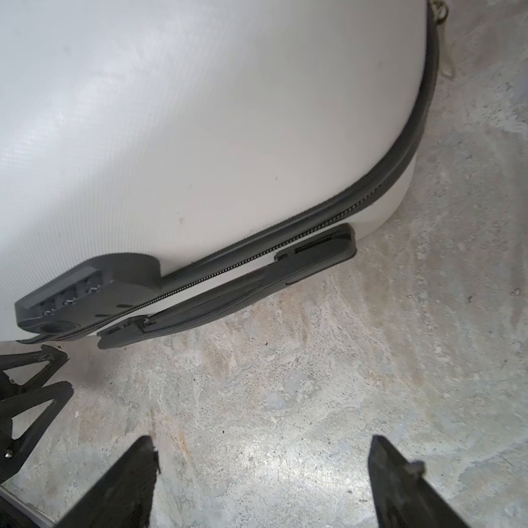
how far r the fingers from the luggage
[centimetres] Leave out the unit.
8.9
